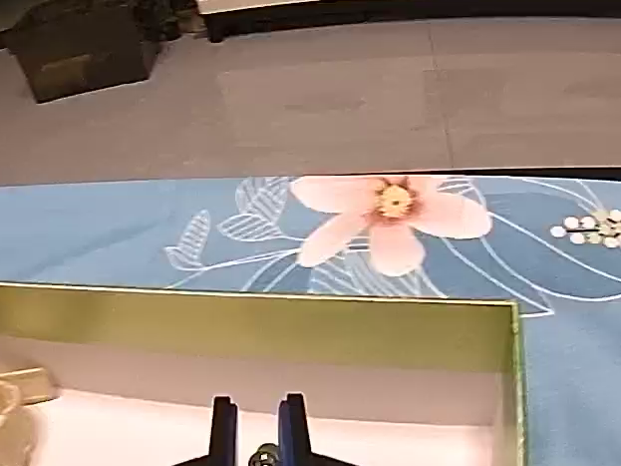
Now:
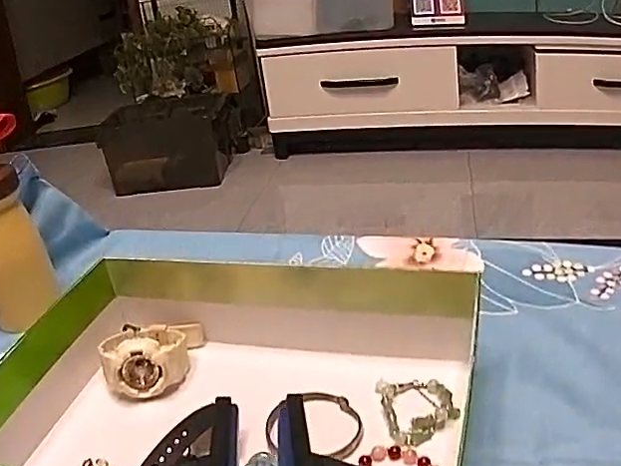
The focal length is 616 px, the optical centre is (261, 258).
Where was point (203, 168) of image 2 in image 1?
[129, 62]
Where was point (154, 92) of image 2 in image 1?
out of view
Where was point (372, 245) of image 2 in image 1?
[315, 191]
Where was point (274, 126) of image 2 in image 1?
[205, 7]
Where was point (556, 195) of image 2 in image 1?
[531, 69]
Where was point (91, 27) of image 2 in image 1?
out of view
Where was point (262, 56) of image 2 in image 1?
out of view
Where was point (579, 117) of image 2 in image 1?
out of view
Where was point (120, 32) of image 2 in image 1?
out of view
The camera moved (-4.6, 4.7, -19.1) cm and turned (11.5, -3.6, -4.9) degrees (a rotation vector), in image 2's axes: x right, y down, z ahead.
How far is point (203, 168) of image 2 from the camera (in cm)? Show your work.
Same point in image 1: (129, 62)
Lens distortion: too large to triangulate
Depth ≈ 188.2 cm
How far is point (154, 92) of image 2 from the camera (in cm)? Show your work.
Same point in image 1: out of view, so can't triangulate
Depth ≈ 202.5 cm
